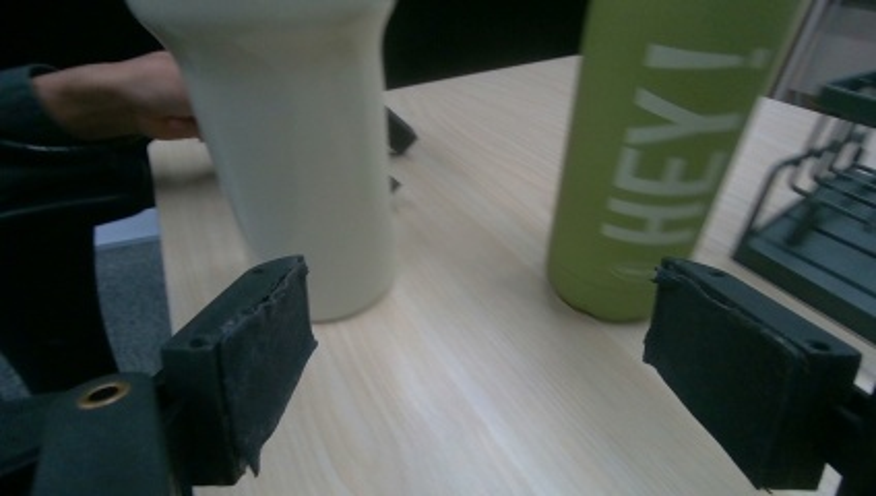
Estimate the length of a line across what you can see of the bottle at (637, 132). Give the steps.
True span ≈ 6.5 cm
Edge pixels: (573, 105), (725, 171)
Span in pixels = √((725 - 573)² + (171 - 105)²) = 166 px
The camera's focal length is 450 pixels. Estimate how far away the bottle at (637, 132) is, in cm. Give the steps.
Distance from the camera = focal length × true span / span in pixels = 450 × 6.5 / 166 = 17.6 cm
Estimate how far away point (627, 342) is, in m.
0.221
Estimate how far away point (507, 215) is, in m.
0.313
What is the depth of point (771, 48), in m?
0.147
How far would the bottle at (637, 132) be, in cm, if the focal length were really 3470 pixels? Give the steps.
Distance from the camera = focal length × true span / span in pixels = 3470 × 6.5 / 166 = 135.9 cm
